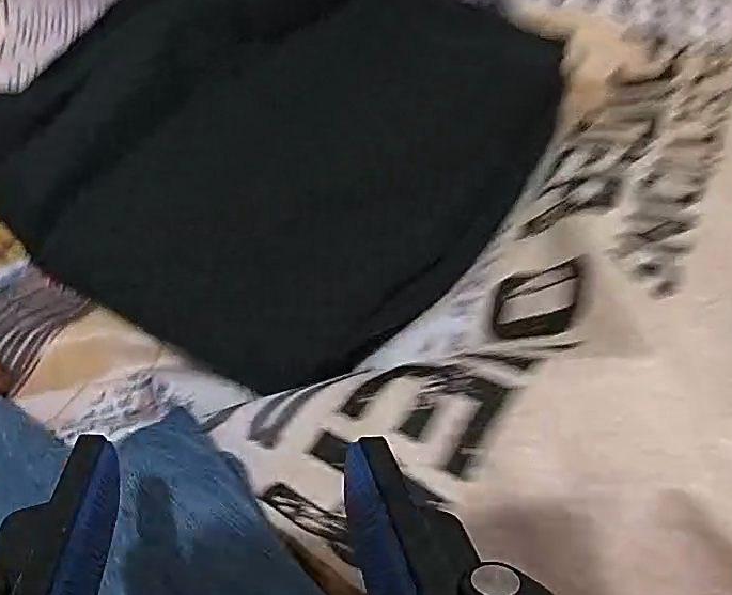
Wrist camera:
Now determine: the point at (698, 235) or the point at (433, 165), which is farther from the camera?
The point at (433, 165).
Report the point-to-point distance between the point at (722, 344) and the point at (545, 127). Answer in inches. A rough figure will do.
6in.
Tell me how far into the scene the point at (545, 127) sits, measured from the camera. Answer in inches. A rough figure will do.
12in.
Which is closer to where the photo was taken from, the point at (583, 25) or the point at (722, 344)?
The point at (722, 344).
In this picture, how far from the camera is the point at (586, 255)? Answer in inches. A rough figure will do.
9in.
